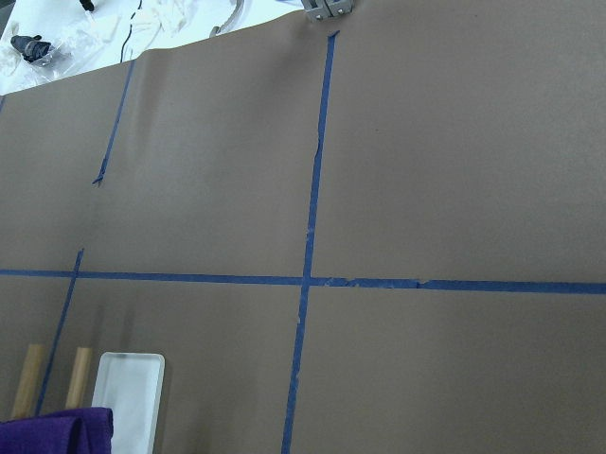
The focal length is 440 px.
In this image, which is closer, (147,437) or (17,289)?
(147,437)

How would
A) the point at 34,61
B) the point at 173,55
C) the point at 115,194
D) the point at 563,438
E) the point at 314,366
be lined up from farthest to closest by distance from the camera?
the point at 34,61, the point at 173,55, the point at 115,194, the point at 314,366, the point at 563,438

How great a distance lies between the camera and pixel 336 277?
48.9 cm

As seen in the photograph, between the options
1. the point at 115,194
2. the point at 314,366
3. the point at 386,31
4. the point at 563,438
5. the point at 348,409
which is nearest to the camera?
the point at 563,438

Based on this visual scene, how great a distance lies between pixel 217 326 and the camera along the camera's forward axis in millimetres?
536

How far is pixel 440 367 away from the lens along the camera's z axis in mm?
412

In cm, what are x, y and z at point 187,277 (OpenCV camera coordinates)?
(-15.5, 6.9, 58.2)

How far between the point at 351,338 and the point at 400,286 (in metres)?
0.074

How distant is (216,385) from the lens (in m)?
0.510

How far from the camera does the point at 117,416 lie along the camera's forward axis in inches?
21.93

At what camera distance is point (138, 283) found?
0.618m

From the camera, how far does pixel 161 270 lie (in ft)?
1.993

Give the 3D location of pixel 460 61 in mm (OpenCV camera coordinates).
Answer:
(182, -191, 508)

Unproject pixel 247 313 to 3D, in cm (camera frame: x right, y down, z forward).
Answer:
(-6.8, 10.5, 52.4)

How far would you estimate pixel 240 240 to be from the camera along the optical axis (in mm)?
564

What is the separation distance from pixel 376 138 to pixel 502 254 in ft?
0.648

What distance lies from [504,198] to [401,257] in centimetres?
11.7

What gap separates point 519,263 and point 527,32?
10.36 inches

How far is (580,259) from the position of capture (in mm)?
390

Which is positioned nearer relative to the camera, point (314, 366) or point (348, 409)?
point (348, 409)

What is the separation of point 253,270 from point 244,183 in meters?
0.125

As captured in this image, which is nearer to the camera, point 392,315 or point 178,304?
point 392,315

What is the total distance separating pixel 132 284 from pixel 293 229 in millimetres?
261
